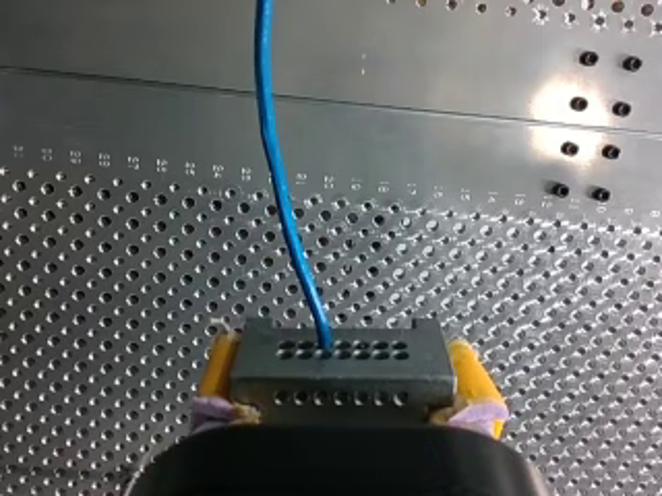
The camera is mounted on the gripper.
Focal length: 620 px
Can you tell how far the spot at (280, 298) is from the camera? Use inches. about 19 inches
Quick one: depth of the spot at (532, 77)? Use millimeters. about 429 millimeters
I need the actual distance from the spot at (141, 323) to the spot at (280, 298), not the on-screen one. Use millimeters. about 108 millimeters
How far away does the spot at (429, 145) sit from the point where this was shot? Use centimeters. about 44 centimeters
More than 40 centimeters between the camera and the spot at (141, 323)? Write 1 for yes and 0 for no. 1
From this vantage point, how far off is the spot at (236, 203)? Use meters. about 0.45 meters
